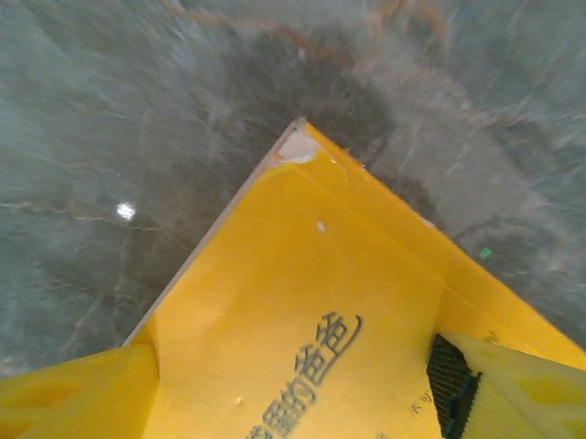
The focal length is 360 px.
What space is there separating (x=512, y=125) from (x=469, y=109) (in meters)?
0.012

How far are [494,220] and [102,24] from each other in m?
0.106

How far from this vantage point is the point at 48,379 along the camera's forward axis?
7.2 cm

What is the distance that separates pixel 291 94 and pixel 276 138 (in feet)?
0.035

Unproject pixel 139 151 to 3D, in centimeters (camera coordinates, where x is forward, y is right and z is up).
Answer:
(8.8, -3.7, 1.7)

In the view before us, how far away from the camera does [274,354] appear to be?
3.64 inches

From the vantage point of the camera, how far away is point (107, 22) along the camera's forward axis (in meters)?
0.078

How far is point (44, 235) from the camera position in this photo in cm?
9.6

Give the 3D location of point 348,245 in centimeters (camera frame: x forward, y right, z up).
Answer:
(8.3, 1.4, -0.6)

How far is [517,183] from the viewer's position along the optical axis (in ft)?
0.300

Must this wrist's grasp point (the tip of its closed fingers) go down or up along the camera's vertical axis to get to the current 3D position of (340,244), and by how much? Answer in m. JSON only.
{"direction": "up", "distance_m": 0.029}

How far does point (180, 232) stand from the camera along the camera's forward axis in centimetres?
9.6

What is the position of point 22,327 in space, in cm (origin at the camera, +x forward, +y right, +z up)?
(10.6, -7.9, -3.2)

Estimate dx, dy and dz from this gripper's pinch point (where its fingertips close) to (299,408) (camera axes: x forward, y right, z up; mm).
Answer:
(5, 2, -17)

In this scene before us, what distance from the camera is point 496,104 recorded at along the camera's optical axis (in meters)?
0.085

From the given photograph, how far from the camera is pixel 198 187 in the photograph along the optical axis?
91 millimetres

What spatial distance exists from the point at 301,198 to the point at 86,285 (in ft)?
0.223

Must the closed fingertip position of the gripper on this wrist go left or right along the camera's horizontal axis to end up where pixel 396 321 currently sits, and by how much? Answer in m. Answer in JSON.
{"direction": "right", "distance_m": 0.026}

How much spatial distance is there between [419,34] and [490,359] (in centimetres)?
7.2

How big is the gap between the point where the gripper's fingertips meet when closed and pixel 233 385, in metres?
0.018

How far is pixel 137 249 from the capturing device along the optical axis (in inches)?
3.83

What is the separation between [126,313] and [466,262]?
0.094 metres
